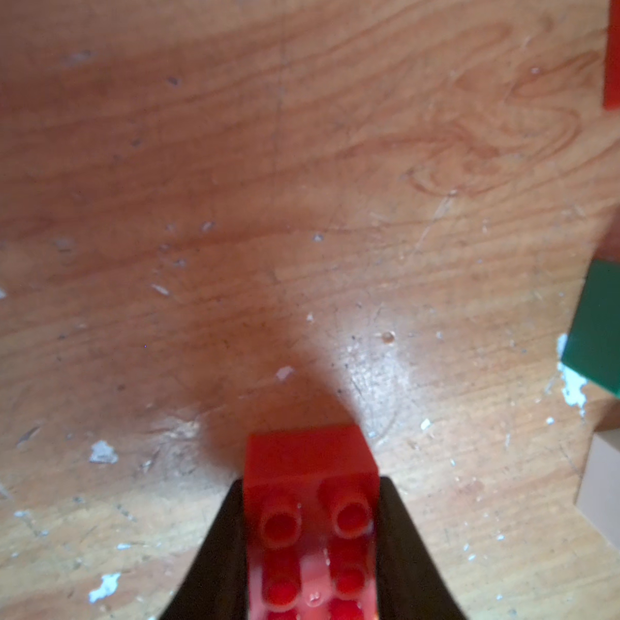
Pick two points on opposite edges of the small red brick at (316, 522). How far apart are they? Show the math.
Real size ≈ 3.0 cm
Edge pixels: (246, 522), (374, 522)
Size in pixels = 374 − 246 = 128 px
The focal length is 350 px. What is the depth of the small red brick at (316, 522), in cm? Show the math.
Depth = focal length × real size / size in pixels = 350 × 3.0 / 128 = 8.2 cm
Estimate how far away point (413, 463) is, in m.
0.11
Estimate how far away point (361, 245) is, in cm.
8.5
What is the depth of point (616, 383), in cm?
9.2
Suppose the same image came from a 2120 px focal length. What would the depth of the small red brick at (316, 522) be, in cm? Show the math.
Depth = focal length × real size / size in pixels = 2120 × 3.0 / 128 = 49.7 cm
